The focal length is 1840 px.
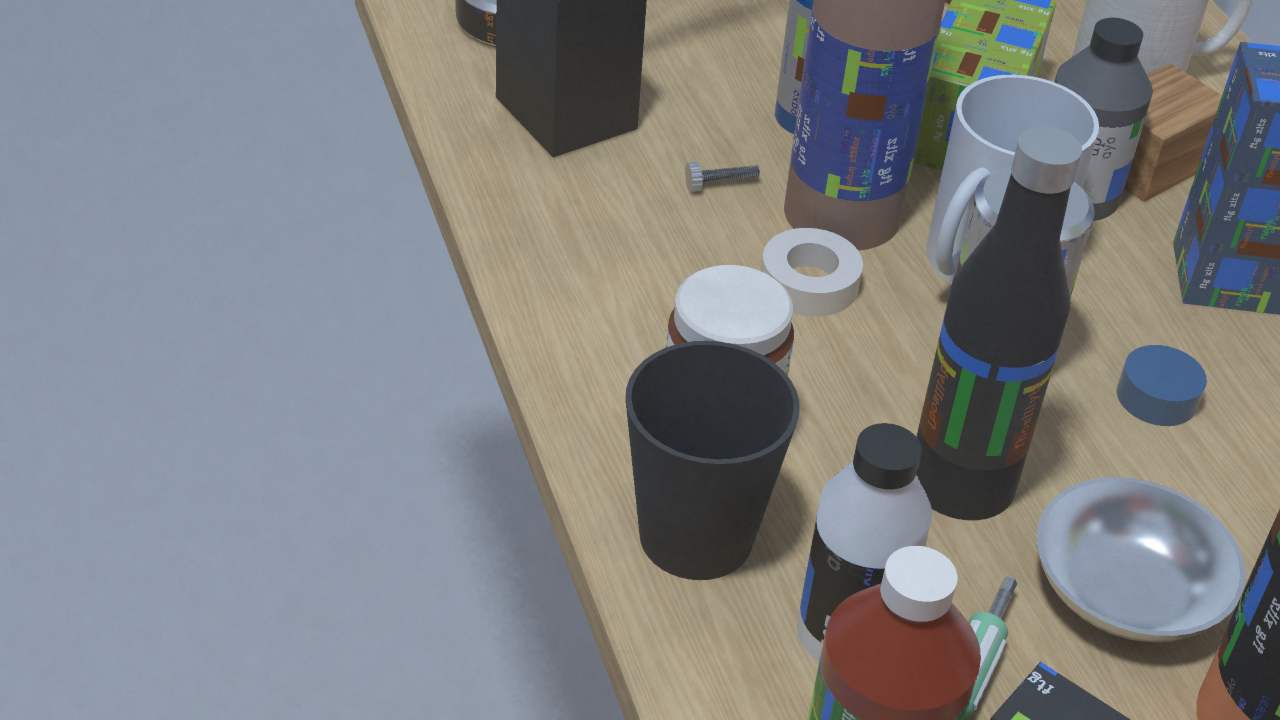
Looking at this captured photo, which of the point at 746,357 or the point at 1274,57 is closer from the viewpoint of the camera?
the point at 746,357

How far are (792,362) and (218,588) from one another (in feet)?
3.736

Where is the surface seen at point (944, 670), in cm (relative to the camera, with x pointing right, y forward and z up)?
(12.8, 77.3, -13.0)

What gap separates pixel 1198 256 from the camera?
3.670ft

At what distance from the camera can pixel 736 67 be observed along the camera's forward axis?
1303mm

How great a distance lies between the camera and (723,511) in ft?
2.994

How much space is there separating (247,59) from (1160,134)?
6.147 ft

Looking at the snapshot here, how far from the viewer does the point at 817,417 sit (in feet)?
3.454

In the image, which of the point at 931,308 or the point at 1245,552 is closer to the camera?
the point at 1245,552

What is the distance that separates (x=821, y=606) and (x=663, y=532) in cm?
9.1

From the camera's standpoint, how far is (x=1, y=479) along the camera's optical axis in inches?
84.37

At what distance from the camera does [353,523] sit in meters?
2.126

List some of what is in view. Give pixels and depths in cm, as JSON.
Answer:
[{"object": "bolt", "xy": [701, 176], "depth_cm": 118.4}]

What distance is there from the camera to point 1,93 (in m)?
2.684

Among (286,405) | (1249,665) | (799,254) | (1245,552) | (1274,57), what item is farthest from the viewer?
(286,405)

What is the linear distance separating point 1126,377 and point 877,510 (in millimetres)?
280

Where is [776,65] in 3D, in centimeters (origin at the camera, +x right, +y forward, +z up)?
(9.7, 130.8, 20.9)

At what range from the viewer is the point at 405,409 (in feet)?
7.429
